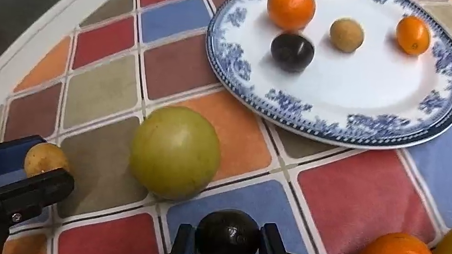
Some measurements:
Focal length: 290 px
(1) Cropping away the upper part of the picture bit by bit, which of the big yellow-green fruit at (174,158) or the small orange at (412,33) is the last to remain?
Solution: The big yellow-green fruit.
(2) Starting above the small orange at (412,33), does the gripper need to move left in the image to reach the big yellow-green fruit at (174,158)?
Solution: Yes.
(3) Would moving the small orange at (412,33) a bit to the left, as the camera sees it, bring it sideways closer to the big yellow-green fruit at (174,158)?
Solution: Yes.
(4) With pixel rows counted downward from the top edge, which has the larger row number, the big yellow-green fruit at (174,158) or the small orange at (412,33)?
Solution: The big yellow-green fruit.
(5) If a grasp were aimed at the exact centre of this view, on which side of the gripper would the blue-and-white plate at (376,96) be, left or right?
Solution: Right.
